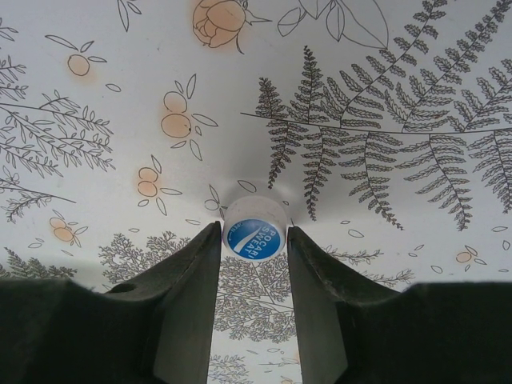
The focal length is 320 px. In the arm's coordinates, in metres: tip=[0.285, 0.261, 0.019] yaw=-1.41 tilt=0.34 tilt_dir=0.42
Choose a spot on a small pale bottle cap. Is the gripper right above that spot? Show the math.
Small pale bottle cap: pixel (254, 223)
Where the gripper would land: (253, 231)
Offset right in the image: about 0.002 m
Offset up in the image: about 0.012 m
Image right, in the arm's axes = (cos(yaw), sin(yaw)) = (cos(-1.41), sin(-1.41)) = (0.160, -0.987)
Image up, in the arm's axes = (-sin(yaw), cos(yaw)) = (0.987, 0.160)
Move = offset right * image right + offset up * image up = 0.002 * (0.160, -0.987) + 0.012 * (0.987, 0.160) = (0.012, 0.000) m
Target = tip + move = (0.285, 0.261) + (0.012, 0.000) = (0.297, 0.261) m
Distance to move = sqrt(0.012^2 + 0.000^2) = 0.012 m
Lined up (within 0.02 m)? 0.012 < 0.02, so yes
